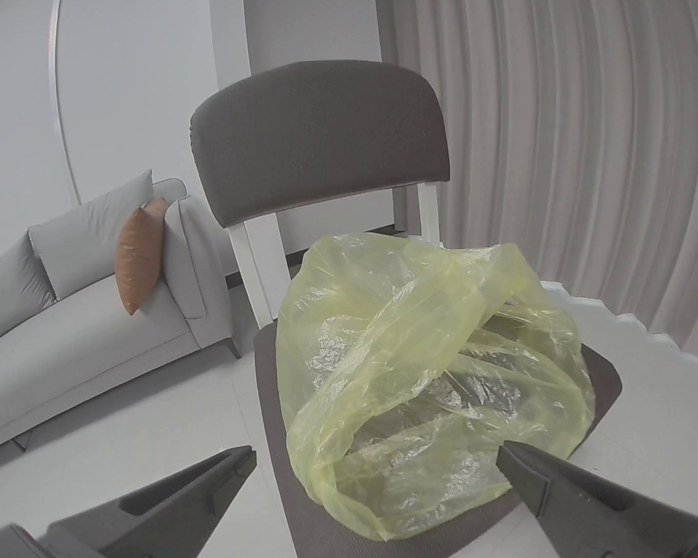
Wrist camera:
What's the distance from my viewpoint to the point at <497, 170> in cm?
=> 127.8 cm.
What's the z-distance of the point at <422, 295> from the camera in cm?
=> 19.1 cm.
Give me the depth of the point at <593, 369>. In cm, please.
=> 21.8 cm.
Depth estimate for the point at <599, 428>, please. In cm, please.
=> 47.7 cm.
